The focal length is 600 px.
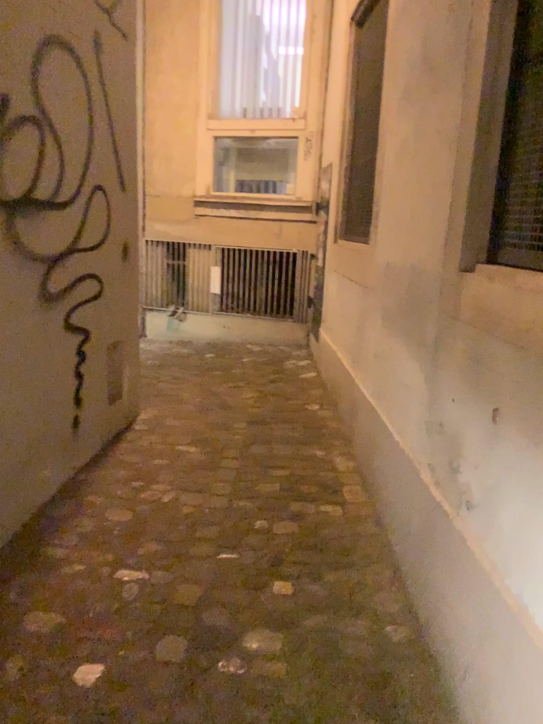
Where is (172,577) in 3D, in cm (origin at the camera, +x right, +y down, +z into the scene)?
(-32, 72, 193)

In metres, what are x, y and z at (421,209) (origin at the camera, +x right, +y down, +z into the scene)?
(0.48, -0.46, 1.88)

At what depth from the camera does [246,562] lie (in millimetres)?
2016

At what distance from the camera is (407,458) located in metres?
1.90

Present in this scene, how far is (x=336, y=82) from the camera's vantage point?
4277 millimetres

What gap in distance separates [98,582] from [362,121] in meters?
2.53

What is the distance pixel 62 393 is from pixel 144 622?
104 centimetres

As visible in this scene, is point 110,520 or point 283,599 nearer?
point 283,599

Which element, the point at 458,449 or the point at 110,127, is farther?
the point at 110,127

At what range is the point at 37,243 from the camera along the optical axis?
213cm

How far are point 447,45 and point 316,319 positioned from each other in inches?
123

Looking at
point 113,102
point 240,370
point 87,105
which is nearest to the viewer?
point 87,105

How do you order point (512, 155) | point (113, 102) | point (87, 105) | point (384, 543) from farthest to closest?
1. point (113, 102)
2. point (87, 105)
3. point (384, 543)
4. point (512, 155)

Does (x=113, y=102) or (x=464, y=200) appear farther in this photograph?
(x=113, y=102)

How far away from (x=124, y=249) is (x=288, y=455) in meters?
1.26

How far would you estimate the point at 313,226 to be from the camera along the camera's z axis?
4645mm

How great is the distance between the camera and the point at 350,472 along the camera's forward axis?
264 cm

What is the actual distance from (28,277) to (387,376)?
4.37 feet

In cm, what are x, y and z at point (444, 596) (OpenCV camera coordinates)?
(43, 60, 148)

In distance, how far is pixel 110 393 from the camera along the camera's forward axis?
2912 millimetres

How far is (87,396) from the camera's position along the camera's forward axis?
266 cm

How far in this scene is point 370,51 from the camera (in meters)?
3.03

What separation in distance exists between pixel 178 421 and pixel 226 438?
34 centimetres
